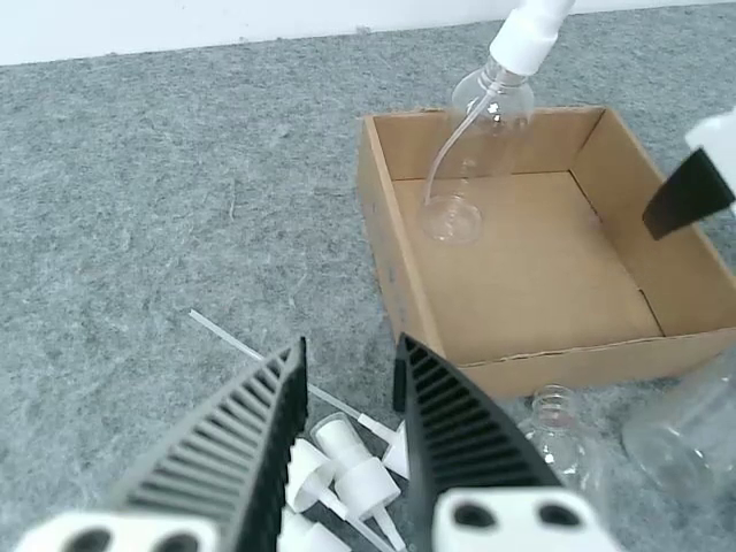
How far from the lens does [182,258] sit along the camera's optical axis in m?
0.319

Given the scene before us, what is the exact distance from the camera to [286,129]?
0.403m

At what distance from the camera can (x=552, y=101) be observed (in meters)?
0.469

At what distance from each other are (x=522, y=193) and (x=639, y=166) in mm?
80

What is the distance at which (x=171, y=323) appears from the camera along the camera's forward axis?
293mm

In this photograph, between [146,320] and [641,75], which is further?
[641,75]

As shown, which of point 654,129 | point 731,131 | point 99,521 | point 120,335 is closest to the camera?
point 99,521

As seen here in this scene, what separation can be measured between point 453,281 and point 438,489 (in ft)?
0.881

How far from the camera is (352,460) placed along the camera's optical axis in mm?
248

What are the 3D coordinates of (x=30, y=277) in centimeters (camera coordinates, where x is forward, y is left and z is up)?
(30.4, 19.7, 0.2)

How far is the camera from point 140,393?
0.270 meters

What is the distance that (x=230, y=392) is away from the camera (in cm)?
10.7

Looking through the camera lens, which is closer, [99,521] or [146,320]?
[99,521]

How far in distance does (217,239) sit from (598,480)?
0.257 m

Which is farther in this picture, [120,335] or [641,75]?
[641,75]

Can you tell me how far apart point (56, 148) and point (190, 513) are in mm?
375

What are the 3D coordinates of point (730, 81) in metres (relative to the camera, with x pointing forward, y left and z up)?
(0.507, -0.355, 0.196)

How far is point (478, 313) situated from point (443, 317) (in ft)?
0.079

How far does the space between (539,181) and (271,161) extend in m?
0.206

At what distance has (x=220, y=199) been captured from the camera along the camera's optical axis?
0.351 m

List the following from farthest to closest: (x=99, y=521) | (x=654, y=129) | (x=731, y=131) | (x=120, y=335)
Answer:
(x=654, y=129), (x=120, y=335), (x=731, y=131), (x=99, y=521)

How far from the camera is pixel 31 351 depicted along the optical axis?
0.914ft

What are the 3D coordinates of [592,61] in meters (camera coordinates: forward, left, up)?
(0.514, -0.222, 0.217)
